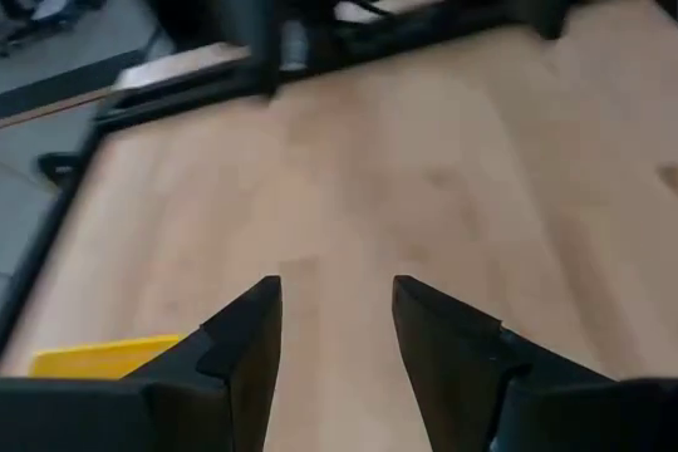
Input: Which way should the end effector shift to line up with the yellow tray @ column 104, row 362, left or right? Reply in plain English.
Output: For alignment with the yellow tray, the direction of travel is left.
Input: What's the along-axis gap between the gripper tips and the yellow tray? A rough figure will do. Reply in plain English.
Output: The remaining forward travel before the fingers are even with the yellow tray is 0.18 m.
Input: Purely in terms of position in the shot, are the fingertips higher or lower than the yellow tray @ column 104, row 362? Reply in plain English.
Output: The fingertips are higher in the shot.
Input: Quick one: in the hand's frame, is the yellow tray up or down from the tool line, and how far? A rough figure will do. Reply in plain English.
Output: The tool-frame vertical offset from the gripper line to the yellow tray comes out to 0.16 m down.
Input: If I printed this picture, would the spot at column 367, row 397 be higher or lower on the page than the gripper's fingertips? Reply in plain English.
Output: The spot at column 367, row 397 is lower in the picture.
